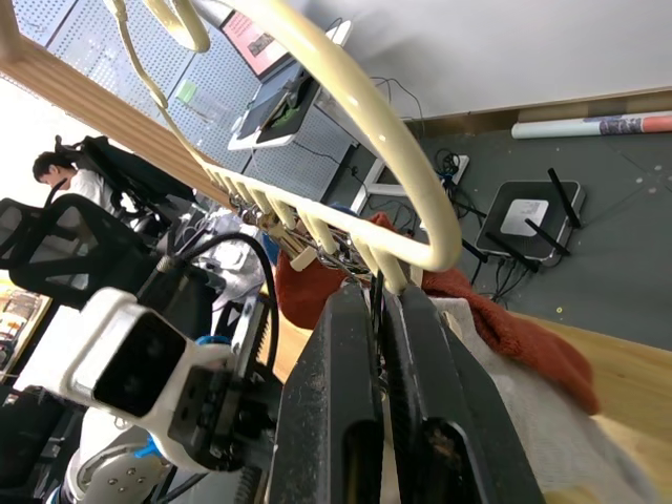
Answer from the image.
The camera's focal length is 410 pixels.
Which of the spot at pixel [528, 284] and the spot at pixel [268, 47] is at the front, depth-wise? the spot at pixel [528, 284]
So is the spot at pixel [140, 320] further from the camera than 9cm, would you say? yep
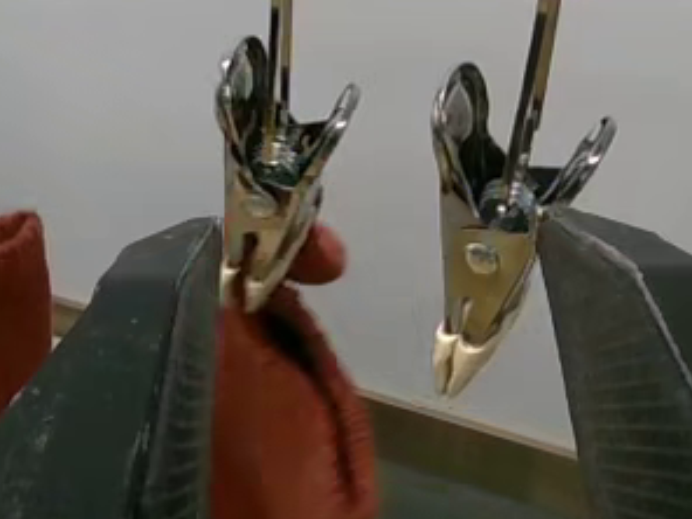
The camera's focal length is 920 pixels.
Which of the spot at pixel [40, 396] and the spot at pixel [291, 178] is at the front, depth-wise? the spot at pixel [40, 396]
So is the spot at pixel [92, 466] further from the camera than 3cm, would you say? yep
